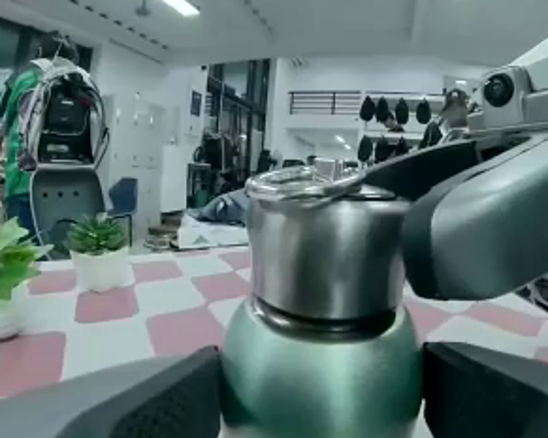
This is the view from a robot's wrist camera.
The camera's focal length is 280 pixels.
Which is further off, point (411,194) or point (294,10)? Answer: point (294,10)
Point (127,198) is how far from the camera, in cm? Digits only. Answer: 331.0
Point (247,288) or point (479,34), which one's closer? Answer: point (247,288)
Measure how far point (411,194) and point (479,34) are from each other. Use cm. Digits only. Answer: 401.5
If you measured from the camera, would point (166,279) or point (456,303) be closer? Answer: point (456,303)
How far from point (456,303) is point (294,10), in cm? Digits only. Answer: 358.9
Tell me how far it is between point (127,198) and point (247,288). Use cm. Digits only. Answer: 345.2
